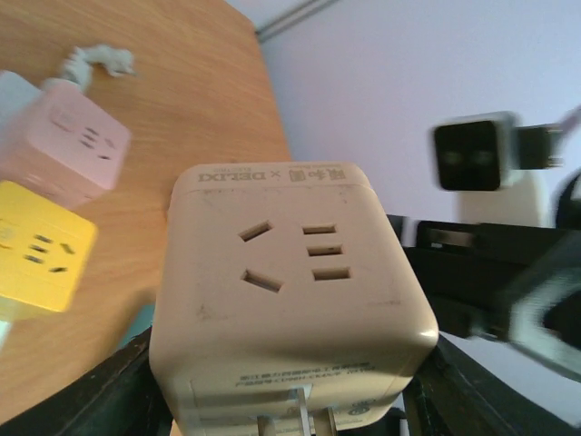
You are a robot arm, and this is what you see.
What is the true 3D distance from the spot at x=357, y=203 to the spot at x=467, y=102?
approx. 685 mm

distance from camera to the spot at x=470, y=218?
approx. 209 mm

Depth of the spot at x=153, y=21 from the viewer?
approx. 478 mm

From this vantage point, how far off is the spot at x=494, y=389?
approx. 60 mm

How far into the scene is the spot at x=357, y=203, counting from the camera?
approx. 90 mm

which is nearer, the spot at x=285, y=230 or the spot at x=467, y=102
the spot at x=285, y=230

distance the spot at x=510, y=111 and the spot at x=494, y=389
approx. 710 mm

